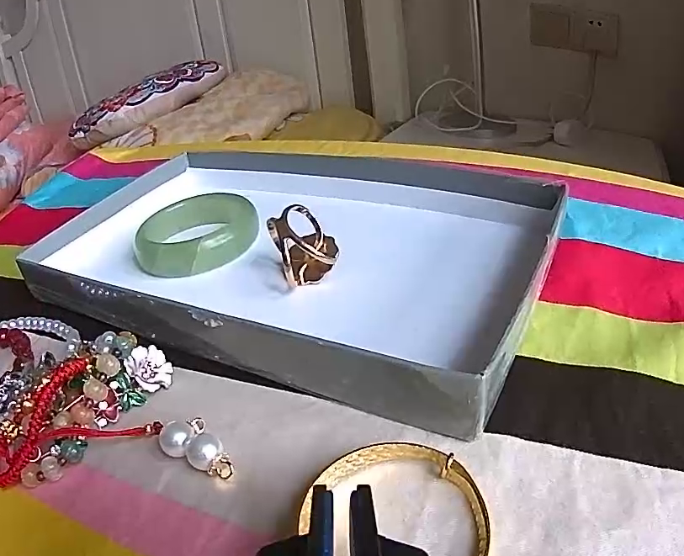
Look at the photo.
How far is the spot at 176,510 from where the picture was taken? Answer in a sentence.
The spot at 176,510 appears at a camera distance of 15.9 cm.

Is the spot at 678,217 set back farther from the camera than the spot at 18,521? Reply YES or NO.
YES

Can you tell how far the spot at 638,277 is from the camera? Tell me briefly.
The spot at 638,277 is at a depth of 24.8 cm.

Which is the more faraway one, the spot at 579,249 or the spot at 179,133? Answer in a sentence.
For the spot at 579,249 versus the spot at 179,133, the deeper object is the spot at 179,133.

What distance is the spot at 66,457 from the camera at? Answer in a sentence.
By my estimate, the spot at 66,457 is 17.6 cm from the camera.

